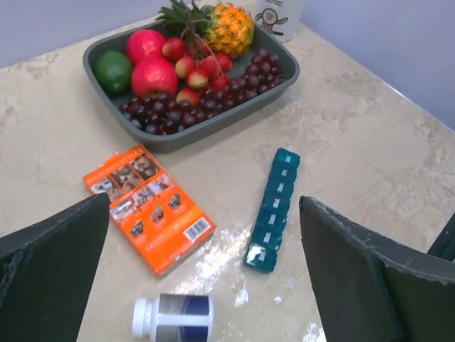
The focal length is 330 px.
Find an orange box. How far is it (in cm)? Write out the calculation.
Location: (151, 208)
Edges: (120, 228), (176, 183)
Apparent span = sqrt((176 - 120)^2 + (228 - 183)^2) = 72 px
Actual span: about 9.7 cm
Depth = focal length * actual span / apparent span = 330 * 9.7 / 72 = 44.5 cm
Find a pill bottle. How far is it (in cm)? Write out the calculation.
Location: (171, 319)
Edges: (133, 317), (212, 320)
Apparent span = sqrt((212 - 133)^2 + (320 - 317)^2) = 79 px
Actual span: about 8.5 cm
Depth = focal length * actual span / apparent span = 330 * 8.5 / 79 = 35.5 cm
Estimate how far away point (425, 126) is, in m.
0.656
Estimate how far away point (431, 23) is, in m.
0.644
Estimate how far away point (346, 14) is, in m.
0.767
